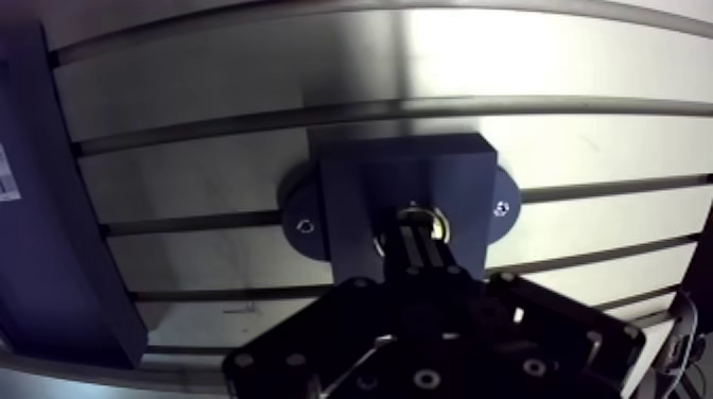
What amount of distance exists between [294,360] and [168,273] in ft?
0.490

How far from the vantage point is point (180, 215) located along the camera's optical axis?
199mm

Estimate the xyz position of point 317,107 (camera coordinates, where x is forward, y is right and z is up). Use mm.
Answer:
(180, -10, 43)

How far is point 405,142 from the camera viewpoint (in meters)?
0.175

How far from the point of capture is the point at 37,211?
0.188m

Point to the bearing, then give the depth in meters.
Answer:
[435, 220], 0.172 meters

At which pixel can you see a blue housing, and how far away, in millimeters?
(361, 191), 168 millimeters

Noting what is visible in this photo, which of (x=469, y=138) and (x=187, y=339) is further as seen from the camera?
(x=187, y=339)

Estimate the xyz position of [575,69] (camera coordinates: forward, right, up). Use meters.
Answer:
(0.165, 0.113, 0.065)

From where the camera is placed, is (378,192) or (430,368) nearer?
(430,368)

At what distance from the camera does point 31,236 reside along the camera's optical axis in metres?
0.196

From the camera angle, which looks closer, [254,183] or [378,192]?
[378,192]

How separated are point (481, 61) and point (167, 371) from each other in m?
0.283

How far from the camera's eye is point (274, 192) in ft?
0.637

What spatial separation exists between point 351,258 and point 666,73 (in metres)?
0.202

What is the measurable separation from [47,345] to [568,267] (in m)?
0.364

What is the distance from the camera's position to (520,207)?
0.191m

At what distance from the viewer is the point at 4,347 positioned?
262 mm

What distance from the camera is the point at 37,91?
0.146 meters
